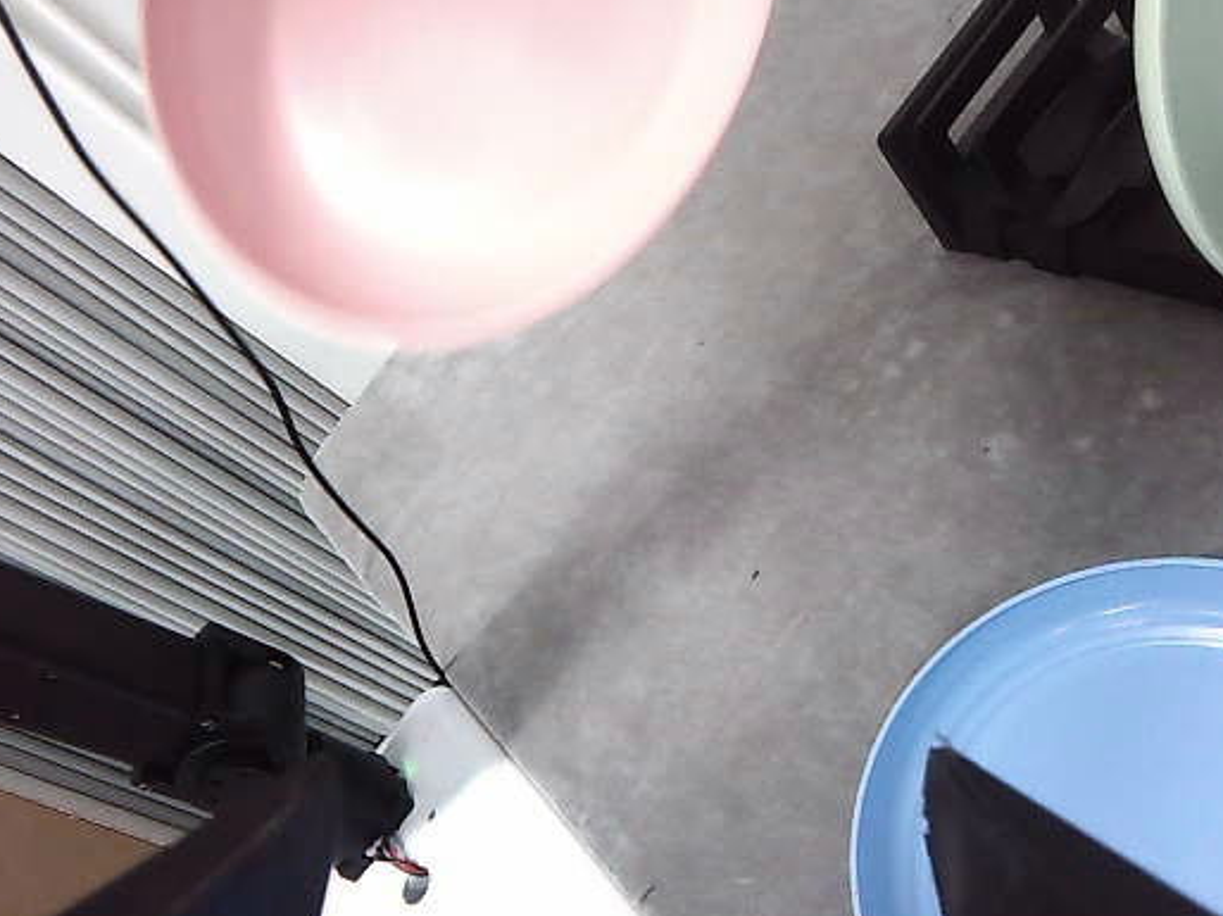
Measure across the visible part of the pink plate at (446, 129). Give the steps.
Actual size ≈ 15.7 cm
Opposite edges: (170, 155), (710, 155)
Apparent size = 710 - 170 = 540 px
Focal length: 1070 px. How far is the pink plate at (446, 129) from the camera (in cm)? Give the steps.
Depth = focal length · actual size / apparent size = 1070 · 15.7 / 540 = 31.1 cm
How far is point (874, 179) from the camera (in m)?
0.616
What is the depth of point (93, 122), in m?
1.303
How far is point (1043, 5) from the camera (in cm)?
49.7
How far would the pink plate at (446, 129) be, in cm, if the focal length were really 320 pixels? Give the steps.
Depth = focal length · actual size / apparent size = 320 · 15.7 / 540 = 9.3 cm
